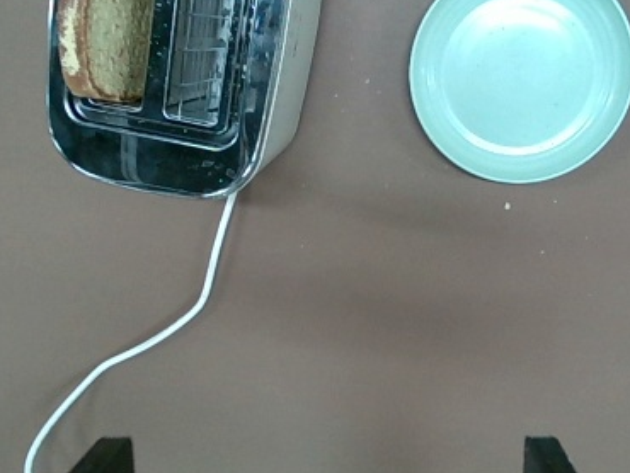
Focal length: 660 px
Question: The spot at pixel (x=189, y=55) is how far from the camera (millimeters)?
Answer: 461 mm

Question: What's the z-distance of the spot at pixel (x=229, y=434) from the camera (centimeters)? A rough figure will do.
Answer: 73 cm

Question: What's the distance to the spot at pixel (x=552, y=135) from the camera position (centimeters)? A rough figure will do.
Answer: 59 cm

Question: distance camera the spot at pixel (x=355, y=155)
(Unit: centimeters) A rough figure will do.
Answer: 62 cm

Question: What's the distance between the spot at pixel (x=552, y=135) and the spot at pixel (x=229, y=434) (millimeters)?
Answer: 458 mm

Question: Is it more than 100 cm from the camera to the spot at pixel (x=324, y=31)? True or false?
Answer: False

